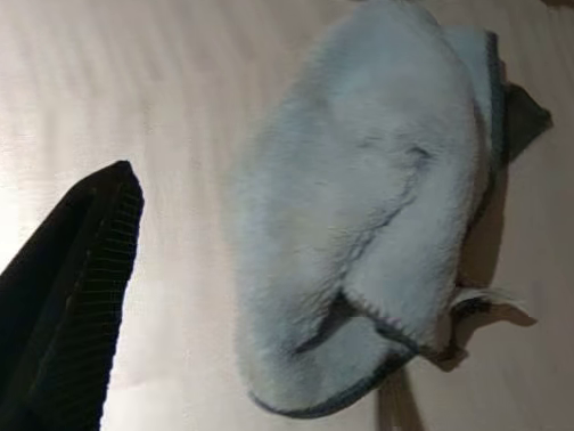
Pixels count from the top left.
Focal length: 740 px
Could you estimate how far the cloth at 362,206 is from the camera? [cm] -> 26.8 cm
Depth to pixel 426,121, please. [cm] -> 25.0 cm
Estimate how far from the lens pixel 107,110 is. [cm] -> 34.4 cm
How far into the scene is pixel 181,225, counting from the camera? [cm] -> 32.7 cm
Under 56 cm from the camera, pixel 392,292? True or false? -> true
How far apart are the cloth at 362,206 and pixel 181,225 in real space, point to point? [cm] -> 9.5 cm
